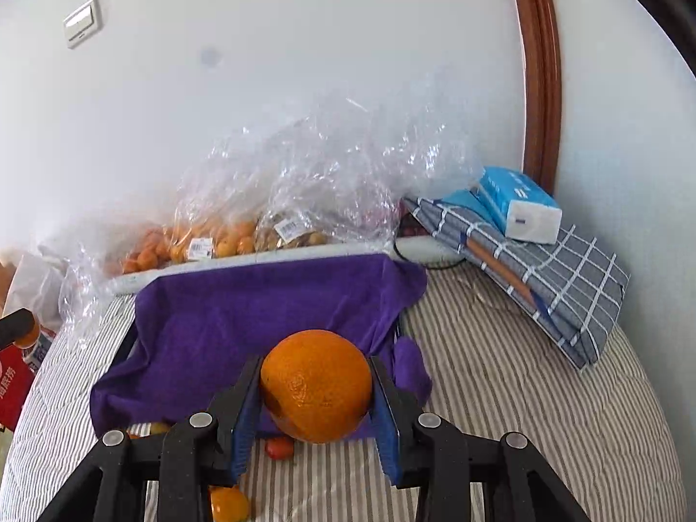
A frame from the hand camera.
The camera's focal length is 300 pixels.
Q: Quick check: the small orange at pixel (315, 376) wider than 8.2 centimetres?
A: Nope
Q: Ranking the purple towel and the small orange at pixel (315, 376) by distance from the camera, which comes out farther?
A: Farther: the purple towel
